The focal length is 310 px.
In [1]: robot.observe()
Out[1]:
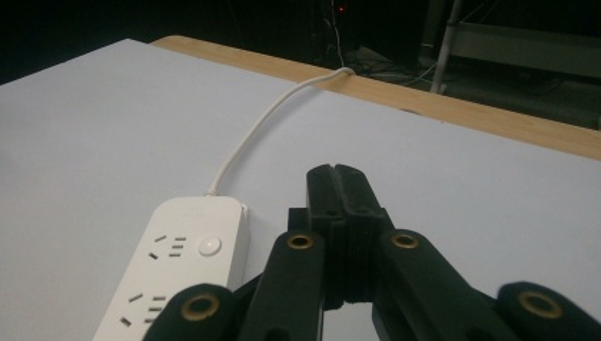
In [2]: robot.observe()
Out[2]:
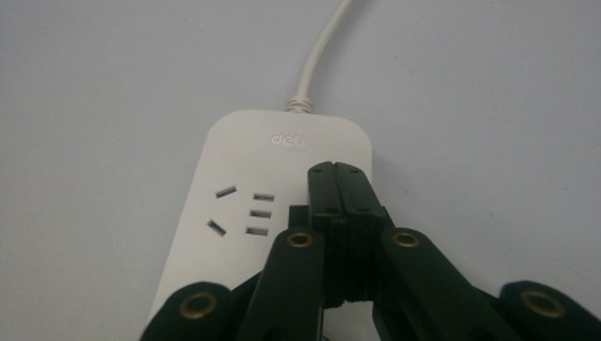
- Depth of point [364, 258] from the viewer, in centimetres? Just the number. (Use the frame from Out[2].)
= 7.7
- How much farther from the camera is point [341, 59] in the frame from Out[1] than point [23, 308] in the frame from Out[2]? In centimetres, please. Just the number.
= 200.5
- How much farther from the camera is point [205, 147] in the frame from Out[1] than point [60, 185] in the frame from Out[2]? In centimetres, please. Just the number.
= 19.2
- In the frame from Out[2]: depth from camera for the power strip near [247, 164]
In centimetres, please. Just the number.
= 12.4
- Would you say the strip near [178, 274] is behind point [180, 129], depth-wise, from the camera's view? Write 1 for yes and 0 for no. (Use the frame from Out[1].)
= 0
